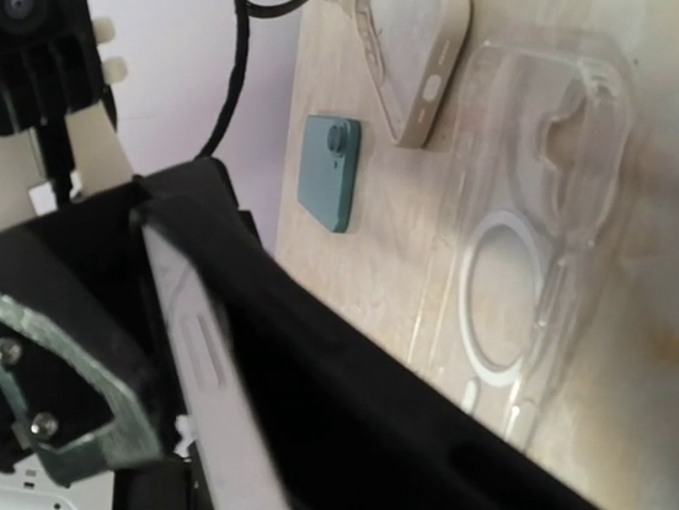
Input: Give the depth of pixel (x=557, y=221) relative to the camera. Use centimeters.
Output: That's 16.7 cm.
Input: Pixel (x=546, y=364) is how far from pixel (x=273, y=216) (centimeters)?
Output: About 56.0 cm, straight-line.
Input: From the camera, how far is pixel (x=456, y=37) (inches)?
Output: Estimated at 9.0 in.
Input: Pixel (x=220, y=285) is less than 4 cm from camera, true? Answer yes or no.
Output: No
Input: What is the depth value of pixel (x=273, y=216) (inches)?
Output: It's 27.8 in away.
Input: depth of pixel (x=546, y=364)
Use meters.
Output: That's 0.167 m.
